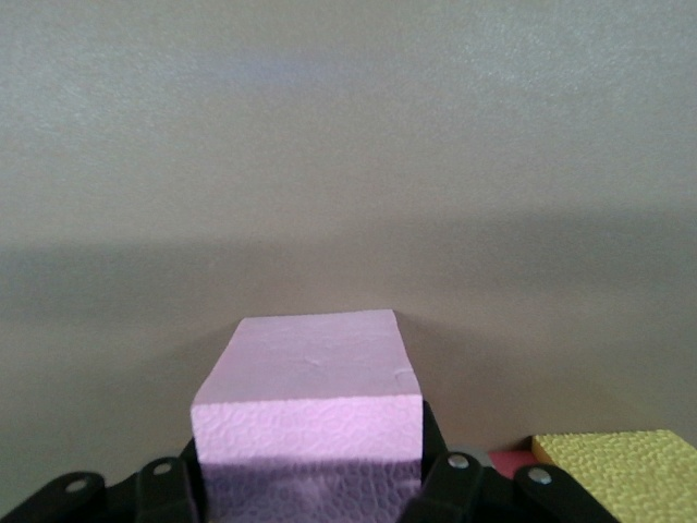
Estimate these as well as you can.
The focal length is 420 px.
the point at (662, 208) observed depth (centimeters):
15.8
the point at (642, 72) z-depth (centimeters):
14.8
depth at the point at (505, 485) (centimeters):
10.8
